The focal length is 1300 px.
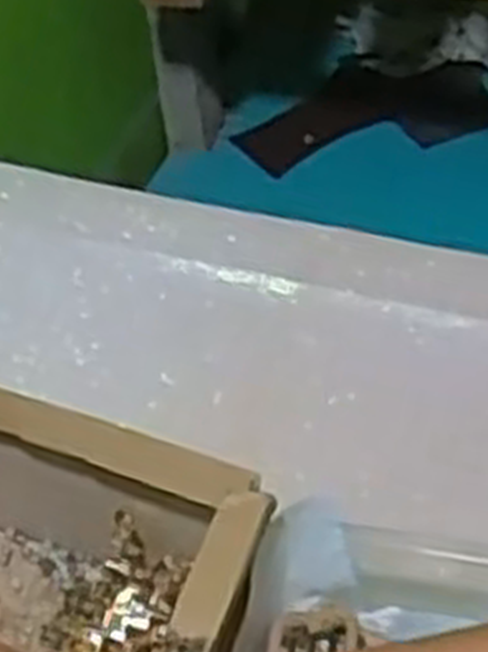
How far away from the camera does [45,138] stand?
1.052 m

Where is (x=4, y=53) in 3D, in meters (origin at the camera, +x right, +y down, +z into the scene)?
(-0.183, -0.207, 0.985)

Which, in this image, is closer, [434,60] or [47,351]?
[47,351]

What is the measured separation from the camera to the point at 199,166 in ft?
3.659

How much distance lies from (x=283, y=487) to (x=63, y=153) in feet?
1.480

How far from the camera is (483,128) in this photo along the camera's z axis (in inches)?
44.66

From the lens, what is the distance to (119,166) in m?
1.129

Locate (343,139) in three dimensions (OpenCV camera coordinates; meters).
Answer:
(0.087, -0.164, 1.135)

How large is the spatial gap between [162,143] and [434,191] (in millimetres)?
249

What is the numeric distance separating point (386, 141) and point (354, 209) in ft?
0.256

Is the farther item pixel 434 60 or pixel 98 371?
pixel 434 60

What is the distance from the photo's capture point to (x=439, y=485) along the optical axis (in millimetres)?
707

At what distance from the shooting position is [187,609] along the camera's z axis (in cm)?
53.3

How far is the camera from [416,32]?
1238mm

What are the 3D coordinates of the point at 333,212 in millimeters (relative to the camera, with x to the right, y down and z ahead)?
(76, -96, 1099)

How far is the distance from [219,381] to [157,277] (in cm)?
9.0

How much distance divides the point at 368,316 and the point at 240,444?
114 mm

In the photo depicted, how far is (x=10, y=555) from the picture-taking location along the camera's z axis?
68.8 cm

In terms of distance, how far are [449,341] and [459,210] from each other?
13.88 inches

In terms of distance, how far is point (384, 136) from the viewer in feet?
3.749
